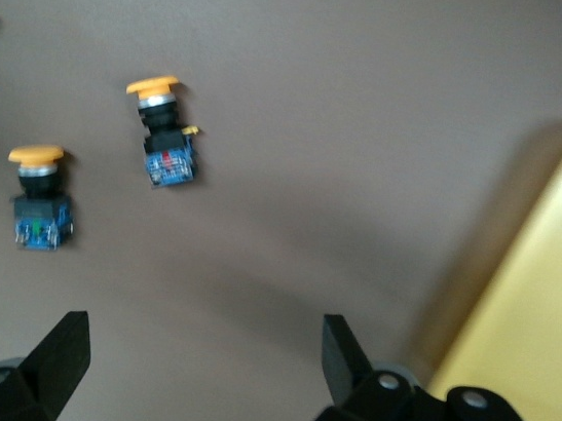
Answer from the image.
Operator: Check the distance from my fingertips to the yellow tray at (522, 327).
Robot: 29.0 centimetres
